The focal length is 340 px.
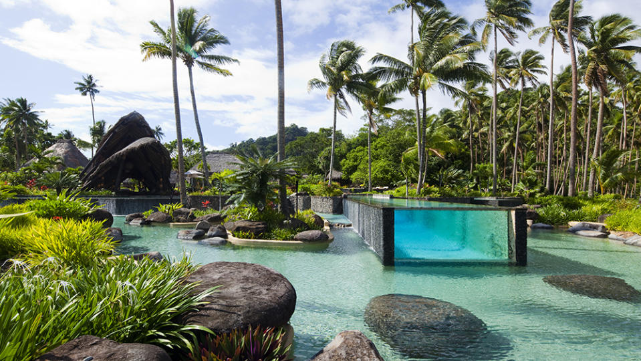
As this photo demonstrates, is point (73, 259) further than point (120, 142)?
No

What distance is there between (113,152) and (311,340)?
2697 cm

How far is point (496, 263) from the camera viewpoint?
8.32m

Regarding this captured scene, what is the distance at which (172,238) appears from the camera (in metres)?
12.2

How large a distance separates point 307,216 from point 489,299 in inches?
332

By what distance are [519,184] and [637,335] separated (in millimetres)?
23823

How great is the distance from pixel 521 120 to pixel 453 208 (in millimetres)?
39524

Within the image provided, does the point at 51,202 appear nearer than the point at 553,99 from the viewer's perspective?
Yes

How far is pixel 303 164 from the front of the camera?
45.6 metres

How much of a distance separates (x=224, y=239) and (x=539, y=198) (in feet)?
60.3

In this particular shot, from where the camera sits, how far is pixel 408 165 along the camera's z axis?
31.0 metres

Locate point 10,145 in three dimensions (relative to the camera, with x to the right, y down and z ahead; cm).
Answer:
(-4649, -526, 5047)

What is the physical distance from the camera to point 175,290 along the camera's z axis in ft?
10.8

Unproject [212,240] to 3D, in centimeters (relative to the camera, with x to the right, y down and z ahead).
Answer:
(-357, 197, 1110)

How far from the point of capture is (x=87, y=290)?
3.16 metres

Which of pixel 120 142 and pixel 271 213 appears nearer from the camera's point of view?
pixel 271 213

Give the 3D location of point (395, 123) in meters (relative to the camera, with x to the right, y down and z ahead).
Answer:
(11.30, -8.62, 50.81)

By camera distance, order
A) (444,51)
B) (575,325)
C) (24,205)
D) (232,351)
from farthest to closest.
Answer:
(444,51)
(24,205)
(575,325)
(232,351)

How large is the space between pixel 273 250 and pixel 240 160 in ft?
12.4

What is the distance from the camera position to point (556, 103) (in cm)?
2802

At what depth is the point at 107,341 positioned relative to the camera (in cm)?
244

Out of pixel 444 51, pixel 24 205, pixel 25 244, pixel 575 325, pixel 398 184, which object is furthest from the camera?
pixel 398 184

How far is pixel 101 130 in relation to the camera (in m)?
57.5
